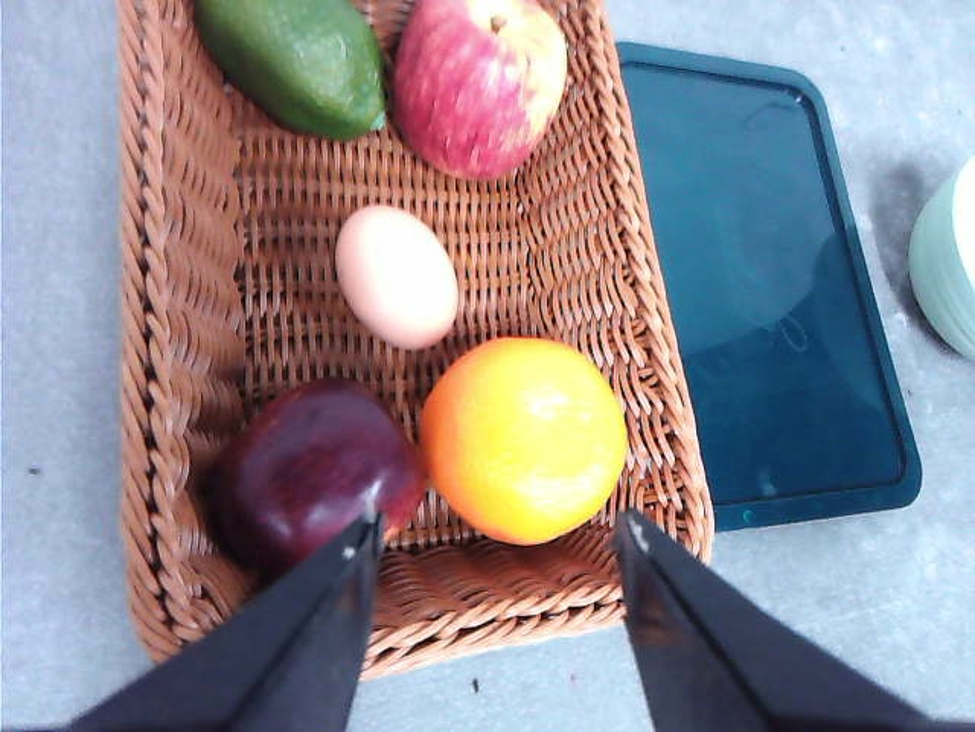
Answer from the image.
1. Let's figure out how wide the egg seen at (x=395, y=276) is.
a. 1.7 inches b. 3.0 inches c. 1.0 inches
a. 1.7 inches
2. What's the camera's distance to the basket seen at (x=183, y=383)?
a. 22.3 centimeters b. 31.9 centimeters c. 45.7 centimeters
a. 22.3 centimeters
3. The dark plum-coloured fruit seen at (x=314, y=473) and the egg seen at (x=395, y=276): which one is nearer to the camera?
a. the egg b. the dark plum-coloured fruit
b. the dark plum-coloured fruit
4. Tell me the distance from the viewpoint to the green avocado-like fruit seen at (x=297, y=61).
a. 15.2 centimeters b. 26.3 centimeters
b. 26.3 centimeters
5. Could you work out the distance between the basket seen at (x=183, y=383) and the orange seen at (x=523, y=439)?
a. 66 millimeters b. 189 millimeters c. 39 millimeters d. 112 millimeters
d. 112 millimeters
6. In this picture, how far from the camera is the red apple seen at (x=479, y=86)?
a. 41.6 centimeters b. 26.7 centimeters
b. 26.7 centimeters
